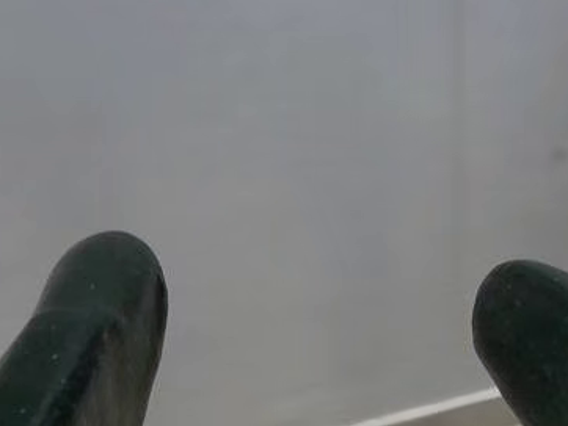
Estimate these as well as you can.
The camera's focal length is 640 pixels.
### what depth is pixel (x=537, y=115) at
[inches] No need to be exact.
30 in

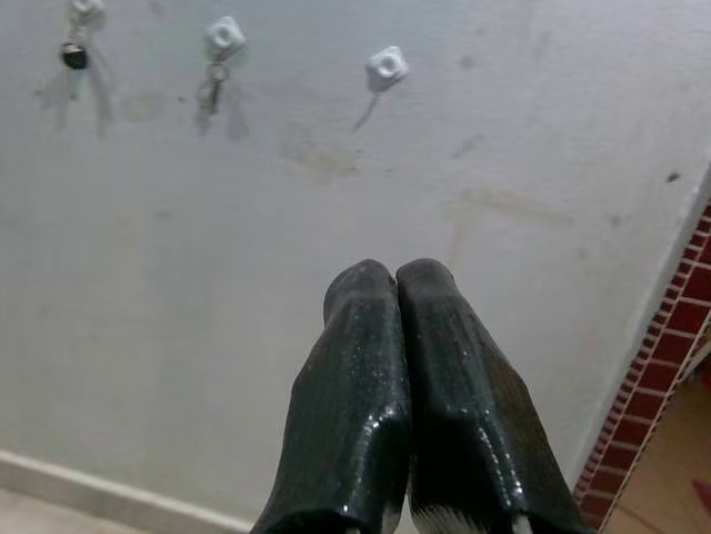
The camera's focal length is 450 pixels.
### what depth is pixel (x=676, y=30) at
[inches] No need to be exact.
23 in

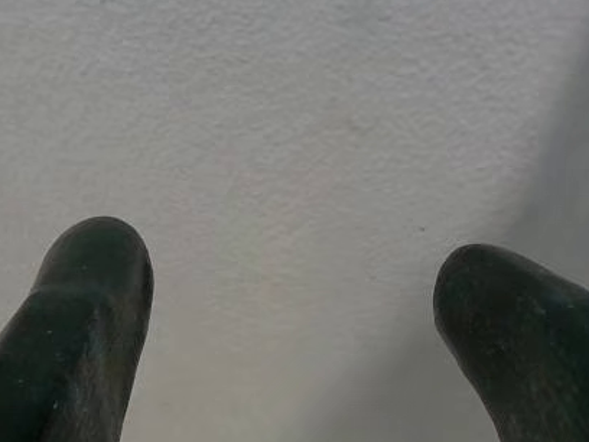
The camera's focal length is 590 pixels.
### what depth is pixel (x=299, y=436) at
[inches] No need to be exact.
13 in

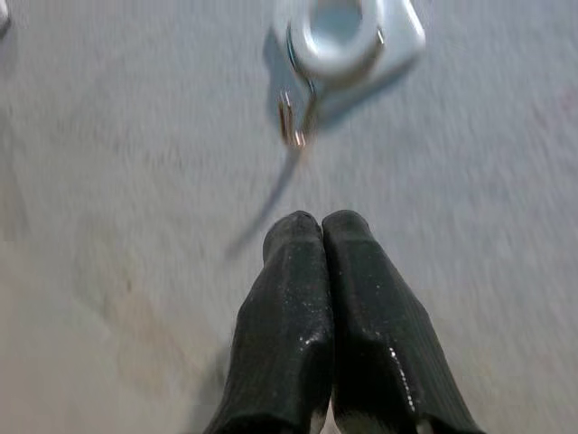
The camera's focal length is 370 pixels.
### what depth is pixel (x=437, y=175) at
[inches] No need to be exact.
4 in

